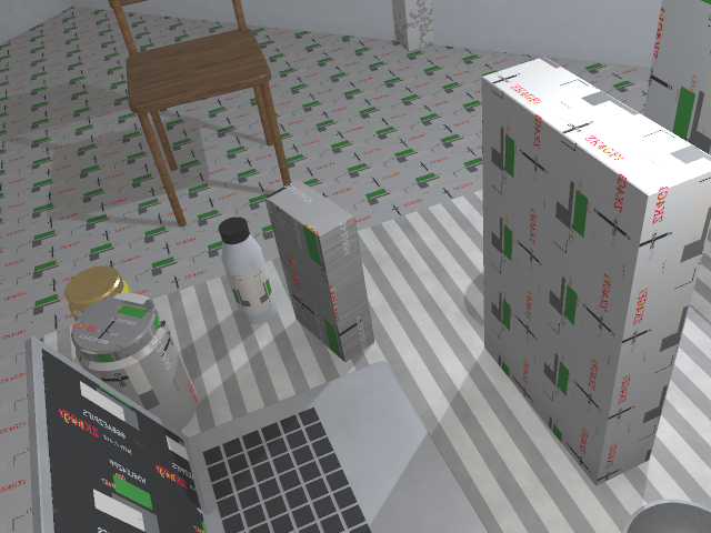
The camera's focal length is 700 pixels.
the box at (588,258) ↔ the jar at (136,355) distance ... 15.1 in.
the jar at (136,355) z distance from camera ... 23.9 in.
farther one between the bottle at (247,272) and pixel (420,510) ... The bottle at (247,272).
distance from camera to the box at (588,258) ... 18.6 in.
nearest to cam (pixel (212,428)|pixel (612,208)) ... Pixel (612,208).
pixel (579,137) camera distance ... 17.5 in.
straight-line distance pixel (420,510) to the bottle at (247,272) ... 11.9 in.
